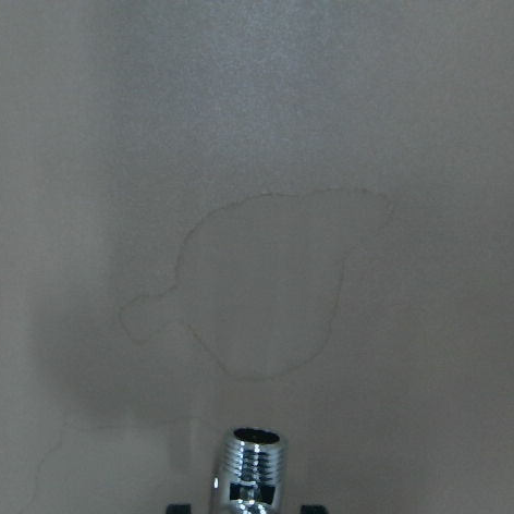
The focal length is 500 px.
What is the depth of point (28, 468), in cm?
19.3
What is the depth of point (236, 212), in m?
0.189
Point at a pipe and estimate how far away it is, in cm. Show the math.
Pixel: (248, 485)
Opposite edges: (216, 474), (281, 478)
Span in the image = √((281 - 216)² + (478 - 474)²) = 65 px
Real span ≈ 2.0 cm
Distance = focal length × real span / span in the image = 500 × 2.0 / 65 = 15.4 cm
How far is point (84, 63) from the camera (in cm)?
19.0
